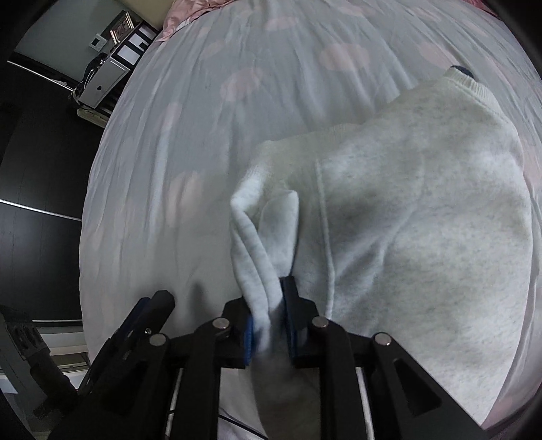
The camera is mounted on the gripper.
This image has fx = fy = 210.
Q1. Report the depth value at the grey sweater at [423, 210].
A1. Somewhere near 10.0 centimeters.

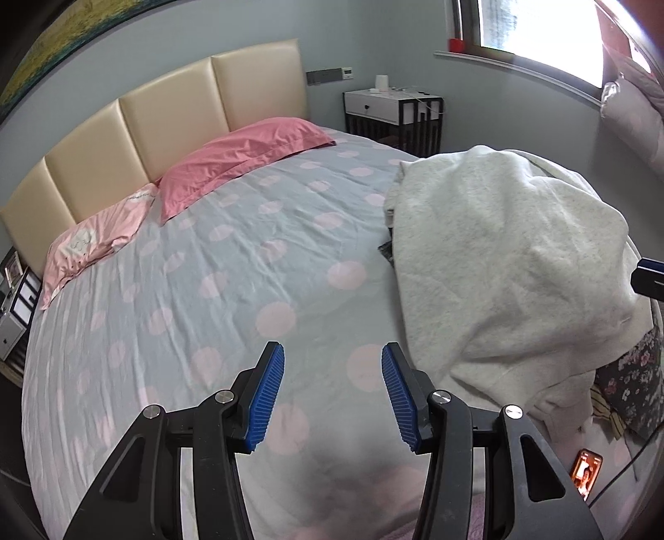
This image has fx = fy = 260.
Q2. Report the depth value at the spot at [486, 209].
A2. Somewhere near 24.1 centimeters.

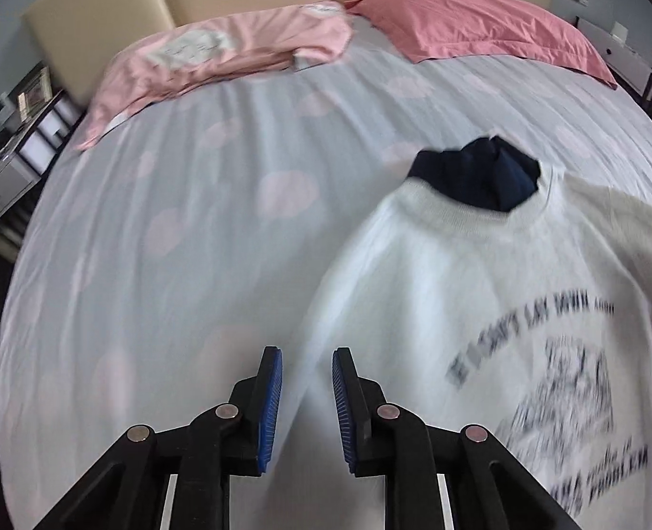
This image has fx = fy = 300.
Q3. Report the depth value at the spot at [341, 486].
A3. Somewhere near 17.0 centimeters.

